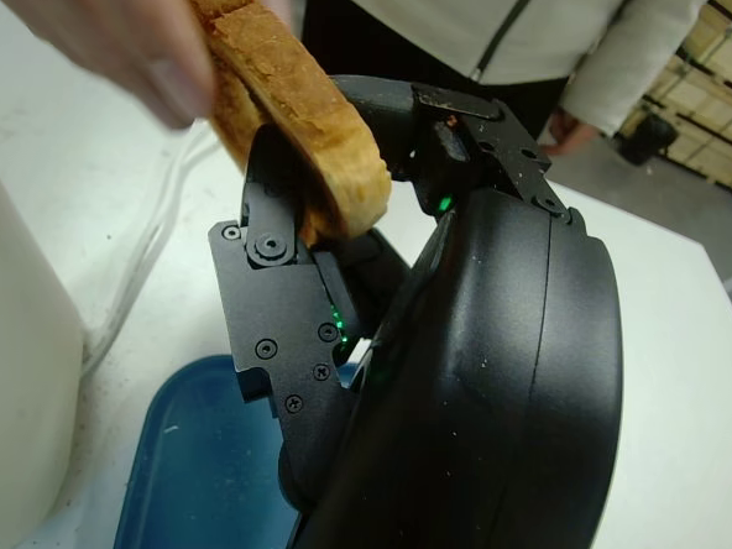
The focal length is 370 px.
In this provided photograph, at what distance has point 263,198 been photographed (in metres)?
0.085

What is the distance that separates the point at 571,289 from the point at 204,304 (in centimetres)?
21.9

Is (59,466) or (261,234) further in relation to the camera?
(59,466)

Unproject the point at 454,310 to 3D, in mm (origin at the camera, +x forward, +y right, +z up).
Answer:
(62, 15, -6)

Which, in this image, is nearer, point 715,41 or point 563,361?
point 563,361

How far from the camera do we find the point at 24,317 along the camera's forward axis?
0.126 m

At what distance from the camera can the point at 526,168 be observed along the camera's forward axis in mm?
97

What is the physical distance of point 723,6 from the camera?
2.234 meters

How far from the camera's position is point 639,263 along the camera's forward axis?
0.452m

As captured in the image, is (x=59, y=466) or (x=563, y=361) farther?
(x=59, y=466)

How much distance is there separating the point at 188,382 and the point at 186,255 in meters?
0.092

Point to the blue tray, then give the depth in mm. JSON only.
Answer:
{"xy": [198, 481], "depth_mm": 178}

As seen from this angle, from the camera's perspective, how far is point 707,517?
0.278 meters

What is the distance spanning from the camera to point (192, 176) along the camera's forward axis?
11.50 inches

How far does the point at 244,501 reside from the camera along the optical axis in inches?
7.10

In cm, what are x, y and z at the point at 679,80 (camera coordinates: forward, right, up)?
(260.4, 219.8, 135.7)

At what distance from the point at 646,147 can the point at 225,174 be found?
3.292 m

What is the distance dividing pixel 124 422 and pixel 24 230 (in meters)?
0.105

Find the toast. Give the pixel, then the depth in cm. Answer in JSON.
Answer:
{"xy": [289, 103], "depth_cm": 8.5}
